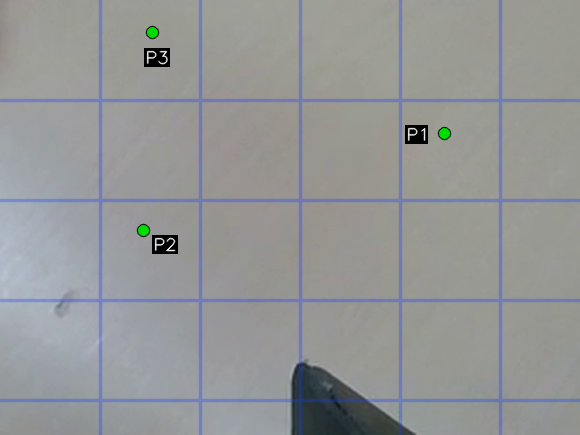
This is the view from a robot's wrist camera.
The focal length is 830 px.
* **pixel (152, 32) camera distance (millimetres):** 363
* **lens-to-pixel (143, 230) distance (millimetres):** 334
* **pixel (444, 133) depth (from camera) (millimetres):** 365
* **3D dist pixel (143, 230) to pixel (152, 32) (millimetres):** 90
